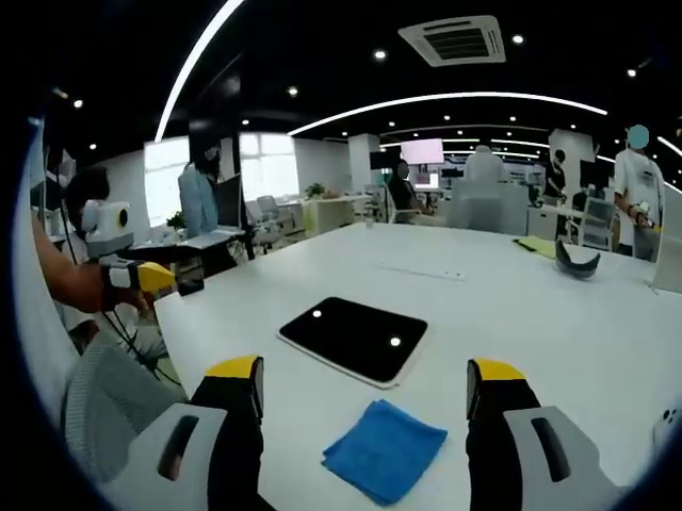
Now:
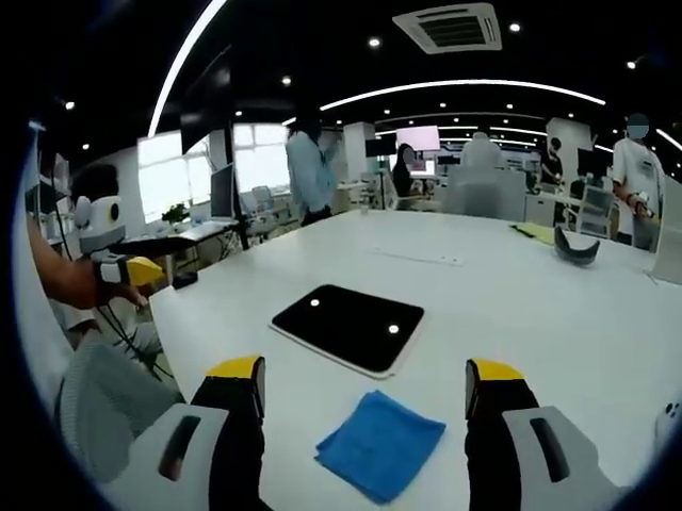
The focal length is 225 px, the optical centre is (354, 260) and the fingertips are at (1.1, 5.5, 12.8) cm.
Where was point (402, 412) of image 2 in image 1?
[406, 420]
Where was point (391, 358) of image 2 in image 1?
[395, 369]
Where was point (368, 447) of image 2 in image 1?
[373, 453]
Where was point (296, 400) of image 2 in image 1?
[303, 408]
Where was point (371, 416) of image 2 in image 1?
[376, 424]
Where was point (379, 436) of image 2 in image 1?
[384, 442]
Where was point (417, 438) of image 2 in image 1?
[420, 444]
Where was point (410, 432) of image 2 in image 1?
[414, 439]
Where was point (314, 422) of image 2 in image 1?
[320, 429]
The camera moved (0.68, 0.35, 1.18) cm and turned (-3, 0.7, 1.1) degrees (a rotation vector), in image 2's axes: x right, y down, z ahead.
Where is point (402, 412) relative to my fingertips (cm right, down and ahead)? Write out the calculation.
Same point in image 1: (406, 420)
Lens distortion: too large to triangulate
Depth: about 19.0 cm
Right of the camera: about 5.0 cm
Down from the camera: about 15.8 cm
From the fingertips = (right, down, depth) - fingertips = (5.0, 15.8, 19.0) - (1.1, 5.5, 12.8) = (3.9, 10.3, 6.2) cm
Between the fingers? no
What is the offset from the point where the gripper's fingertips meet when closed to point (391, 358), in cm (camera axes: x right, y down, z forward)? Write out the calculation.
Same point in image 1: (395, 369)
Lens distortion: small
With the camera's turn undone = (395, 369) rotated by (3, -0.7, -1.1) degrees = (393, 354)
Shift in y = 354 - 358 = -4 px, too small to triangulate
Depth: about 27.3 cm
Right of the camera: about 4.9 cm
Down from the camera: about 12.9 cm
From the fingertips = (right, down, depth) - fingertips = (4.9, 12.9, 27.3) - (1.1, 5.5, 12.8) = (3.8, 7.4, 14.5) cm
Between the fingers? no
